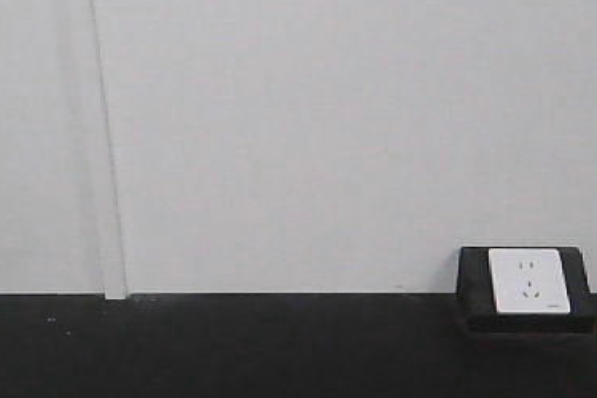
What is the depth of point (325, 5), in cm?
85.7
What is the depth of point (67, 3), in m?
0.85
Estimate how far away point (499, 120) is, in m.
0.91
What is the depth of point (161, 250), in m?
0.98
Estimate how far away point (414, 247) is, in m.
0.98
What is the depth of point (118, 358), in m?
0.89
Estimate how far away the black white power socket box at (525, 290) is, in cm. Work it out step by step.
Real span: about 10.6 cm
Endpoints: (525, 247), (525, 333)
Span in pixels = 333 - 247 = 86 px
Focal length: about 780 px
Depth = focal length * real span / span in pixels = 780 * 10.6 / 86 = 96.1 cm
